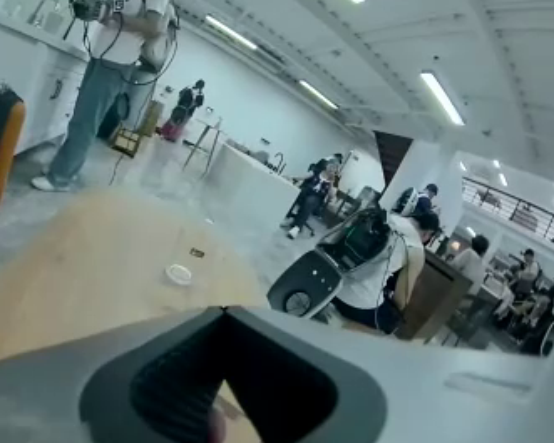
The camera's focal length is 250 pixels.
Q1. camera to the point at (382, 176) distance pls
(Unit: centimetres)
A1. 477.3 centimetres

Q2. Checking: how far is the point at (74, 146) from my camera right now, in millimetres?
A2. 1031 millimetres

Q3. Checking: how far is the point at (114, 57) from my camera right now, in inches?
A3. 36.2 inches

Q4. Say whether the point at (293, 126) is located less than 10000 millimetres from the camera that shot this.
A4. yes

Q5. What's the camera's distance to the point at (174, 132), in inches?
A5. 151.0 inches

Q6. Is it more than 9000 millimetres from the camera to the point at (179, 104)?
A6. no

